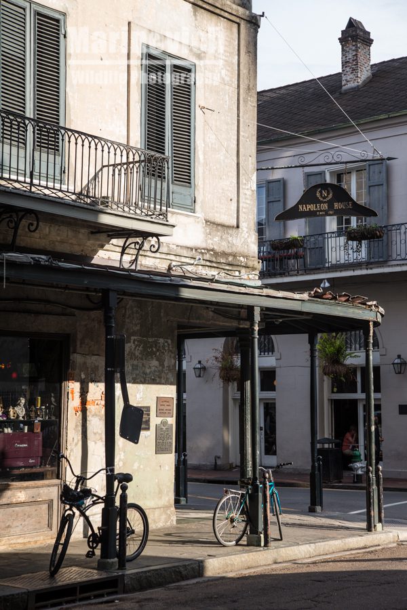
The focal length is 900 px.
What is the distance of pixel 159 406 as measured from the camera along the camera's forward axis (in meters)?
13.3

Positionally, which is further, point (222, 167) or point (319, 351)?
point (319, 351)

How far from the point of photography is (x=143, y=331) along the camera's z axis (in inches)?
517

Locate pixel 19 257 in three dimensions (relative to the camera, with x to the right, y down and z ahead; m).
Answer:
(-1.91, -0.50, 9.30)

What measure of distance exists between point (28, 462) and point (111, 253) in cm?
307

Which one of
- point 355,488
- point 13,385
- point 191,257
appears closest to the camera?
point 13,385

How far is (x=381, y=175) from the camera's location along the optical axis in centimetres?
2466

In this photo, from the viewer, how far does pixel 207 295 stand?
1149 centimetres

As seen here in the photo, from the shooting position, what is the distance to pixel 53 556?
9.30m

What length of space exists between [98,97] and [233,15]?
345 cm

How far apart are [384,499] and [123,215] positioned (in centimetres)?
1044

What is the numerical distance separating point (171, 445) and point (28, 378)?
268cm

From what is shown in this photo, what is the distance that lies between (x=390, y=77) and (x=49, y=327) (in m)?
19.0

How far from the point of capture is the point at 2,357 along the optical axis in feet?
37.5

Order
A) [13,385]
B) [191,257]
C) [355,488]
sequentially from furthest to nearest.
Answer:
[355,488] > [191,257] > [13,385]

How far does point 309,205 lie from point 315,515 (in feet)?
18.2

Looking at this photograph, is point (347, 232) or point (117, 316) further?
point (347, 232)

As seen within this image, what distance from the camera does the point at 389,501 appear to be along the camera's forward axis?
1884 centimetres

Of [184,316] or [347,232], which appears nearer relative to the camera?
[184,316]

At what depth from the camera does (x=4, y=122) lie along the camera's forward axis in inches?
426

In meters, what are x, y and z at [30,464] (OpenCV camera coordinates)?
(-2.23, 2.06, 11.58)

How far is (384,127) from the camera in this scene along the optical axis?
81.4 ft

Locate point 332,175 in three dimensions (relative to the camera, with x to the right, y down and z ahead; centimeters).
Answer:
(373, -373, 2591)
